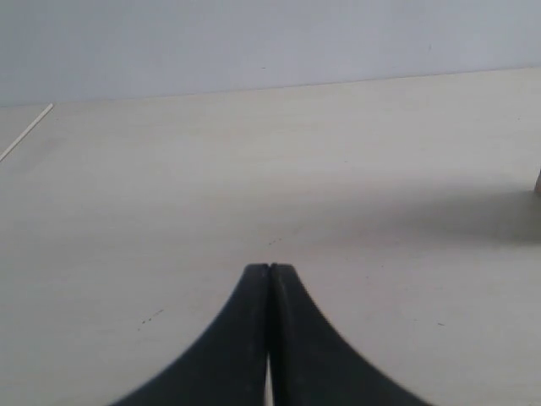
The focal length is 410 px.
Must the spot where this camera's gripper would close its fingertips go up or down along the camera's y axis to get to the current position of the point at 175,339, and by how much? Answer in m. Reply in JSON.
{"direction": "down", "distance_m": 0.084}

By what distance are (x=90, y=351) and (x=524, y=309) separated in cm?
31.9

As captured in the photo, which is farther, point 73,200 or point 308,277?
point 73,200

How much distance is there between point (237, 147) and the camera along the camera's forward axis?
1.741 feet

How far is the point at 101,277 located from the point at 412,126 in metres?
0.400

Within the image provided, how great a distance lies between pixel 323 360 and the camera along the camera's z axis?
71 millimetres

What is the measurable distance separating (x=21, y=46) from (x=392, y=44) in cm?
56.2

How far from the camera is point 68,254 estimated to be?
0.397 m

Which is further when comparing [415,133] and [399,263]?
[415,133]

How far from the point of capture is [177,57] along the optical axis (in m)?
0.647

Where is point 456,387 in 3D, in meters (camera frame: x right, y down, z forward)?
(0.118, 0.128, 0.265)

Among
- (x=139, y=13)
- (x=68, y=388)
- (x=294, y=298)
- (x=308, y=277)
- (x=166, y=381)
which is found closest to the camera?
(x=166, y=381)

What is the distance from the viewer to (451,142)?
19.43 inches

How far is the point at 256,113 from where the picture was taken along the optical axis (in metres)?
0.604

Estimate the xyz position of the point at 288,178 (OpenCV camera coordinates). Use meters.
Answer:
(0.022, -0.007, 0.465)

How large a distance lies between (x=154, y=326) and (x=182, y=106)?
1.312 feet

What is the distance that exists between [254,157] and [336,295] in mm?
226

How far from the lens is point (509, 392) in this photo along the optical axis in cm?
25.9

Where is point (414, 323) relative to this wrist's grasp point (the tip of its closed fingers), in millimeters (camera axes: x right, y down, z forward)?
(104, 69, 184)

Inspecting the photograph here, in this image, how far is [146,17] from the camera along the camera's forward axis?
2.001 ft

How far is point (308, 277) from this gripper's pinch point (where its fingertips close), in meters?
0.233

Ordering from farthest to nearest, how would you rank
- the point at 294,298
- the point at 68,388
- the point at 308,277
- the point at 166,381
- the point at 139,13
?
the point at 139,13 > the point at 308,277 > the point at 68,388 > the point at 294,298 > the point at 166,381

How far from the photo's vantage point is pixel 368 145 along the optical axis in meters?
0.504

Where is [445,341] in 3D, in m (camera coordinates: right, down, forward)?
(0.122, 0.109, 0.291)

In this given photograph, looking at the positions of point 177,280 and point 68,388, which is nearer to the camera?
point 68,388

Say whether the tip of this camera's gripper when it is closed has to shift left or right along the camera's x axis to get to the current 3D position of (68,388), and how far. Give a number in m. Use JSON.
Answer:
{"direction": "left", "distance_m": 0.140}

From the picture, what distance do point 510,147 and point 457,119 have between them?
8.1cm
